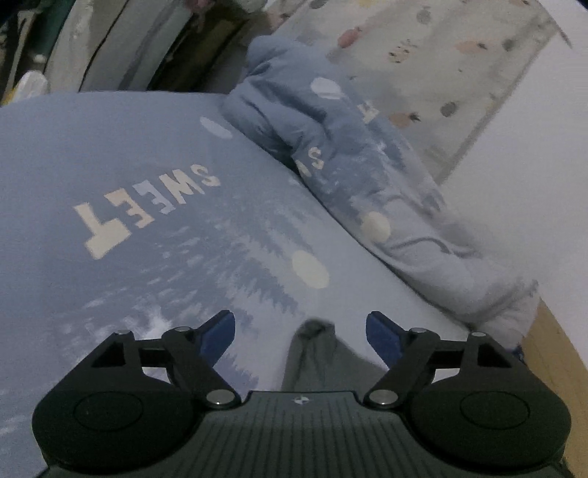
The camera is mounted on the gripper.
Input: How much distance separates the camera from pixel [226, 242]? A rough figure will do.
Output: 351 mm.
Input: Work out which of the pale blue printed bedsheet at [110, 154] and pixel [390, 119] is closer to the camera.
Output: The pale blue printed bedsheet at [110, 154].
Input: Where along the depth axis is pixel [412, 267], counting from the camera? A rough figure will do.
Output: 693 mm.
Input: Give me the direct distance from pixel [181, 453] to the pale blue printed bedsheet at [110, 154]. A rough figure will do.
Output: 383 mm.
Input: Estimate how far pixel [456, 196] lies from pixel [284, 366] in the physical scene. A rough figure will do.
Output: 1215 mm.
Input: I want to know how far pixel [456, 196] is from the camera. A rough figure will do.
Output: 1151 mm.
